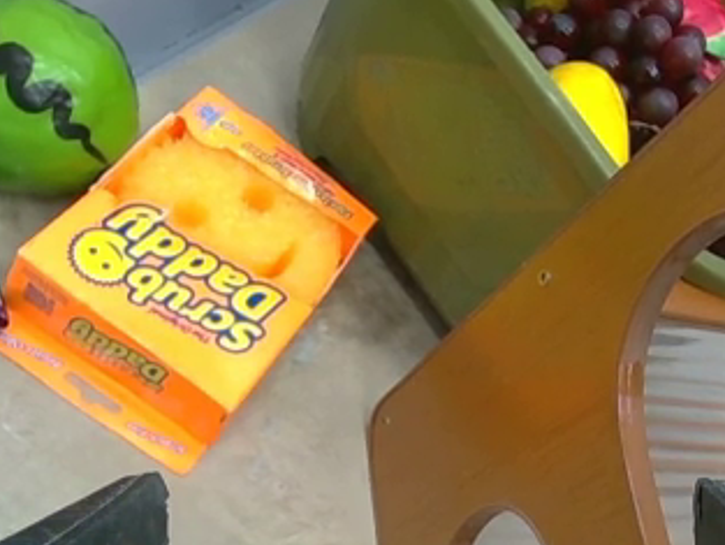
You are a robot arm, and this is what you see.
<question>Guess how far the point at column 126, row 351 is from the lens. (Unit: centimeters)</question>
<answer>37.1</answer>
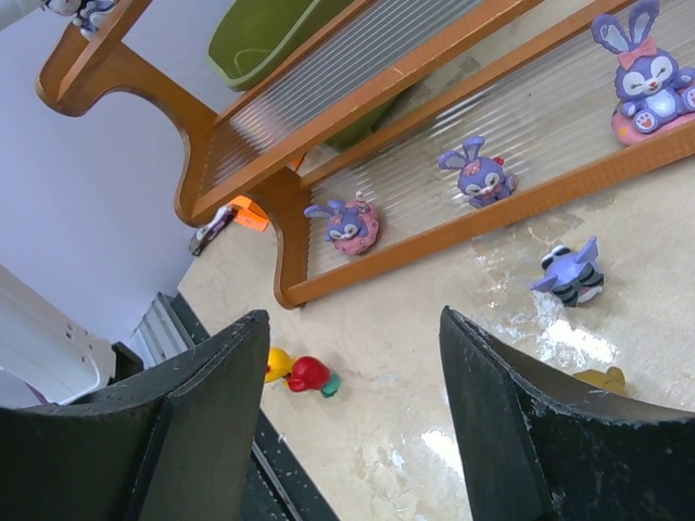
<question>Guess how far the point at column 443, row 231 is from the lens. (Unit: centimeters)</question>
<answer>37.7</answer>
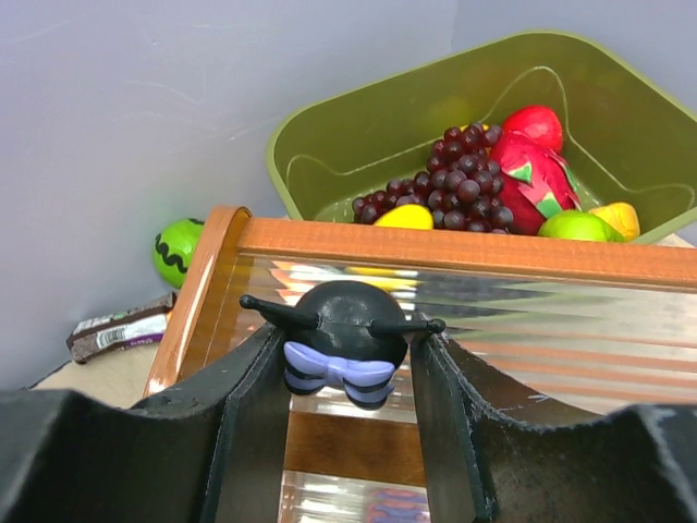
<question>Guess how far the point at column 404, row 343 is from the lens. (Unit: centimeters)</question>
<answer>12.7</answer>
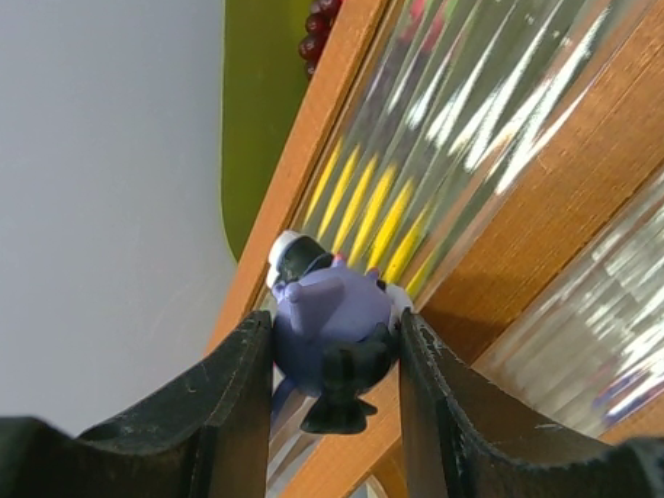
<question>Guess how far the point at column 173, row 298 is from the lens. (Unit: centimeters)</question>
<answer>60.1</answer>
